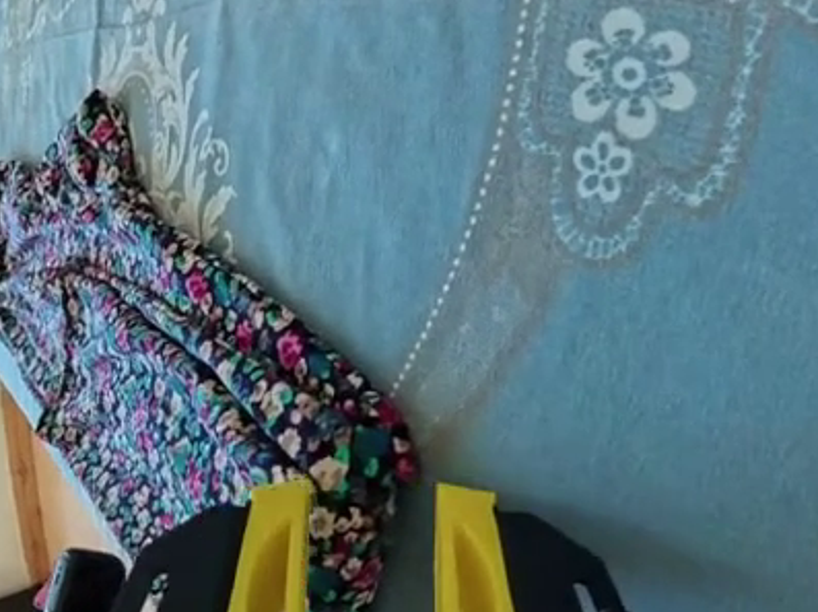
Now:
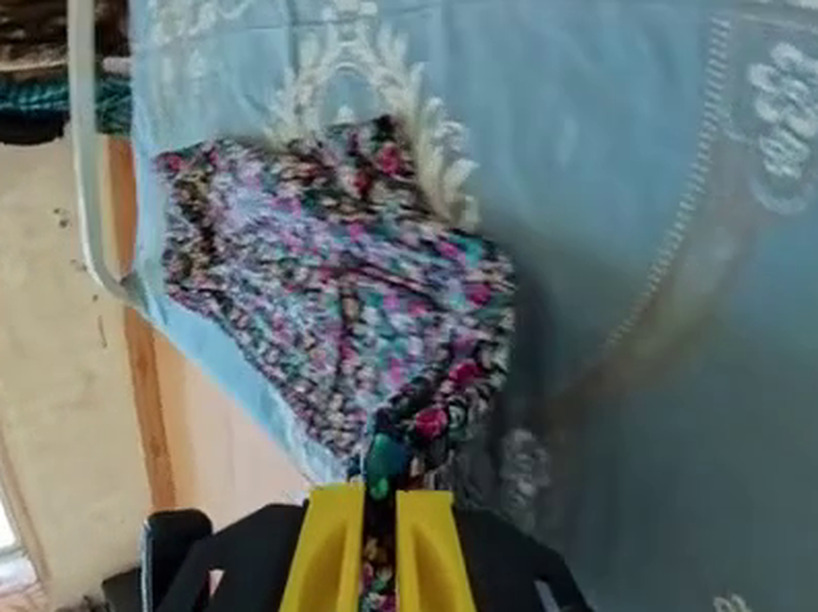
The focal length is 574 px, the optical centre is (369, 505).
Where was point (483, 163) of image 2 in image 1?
[241, 191]
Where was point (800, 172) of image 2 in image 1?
[623, 194]
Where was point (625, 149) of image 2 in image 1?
[391, 169]
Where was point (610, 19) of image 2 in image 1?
out of view
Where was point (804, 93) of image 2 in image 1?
[640, 77]
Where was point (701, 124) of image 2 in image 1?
[488, 130]
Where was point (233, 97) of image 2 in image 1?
[48, 110]
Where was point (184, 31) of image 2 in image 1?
[22, 35]
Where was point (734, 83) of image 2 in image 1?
[541, 69]
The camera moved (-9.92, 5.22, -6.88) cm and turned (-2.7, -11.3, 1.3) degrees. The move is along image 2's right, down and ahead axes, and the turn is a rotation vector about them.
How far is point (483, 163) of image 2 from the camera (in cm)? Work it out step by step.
In image 1: (241, 191)
Lens distortion: too large to triangulate
Depth by eye ~ 36.5 cm
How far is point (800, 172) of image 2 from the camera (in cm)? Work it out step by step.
In image 1: (623, 194)
Lens distortion: too large to triangulate
Depth by eye ~ 20.2 cm
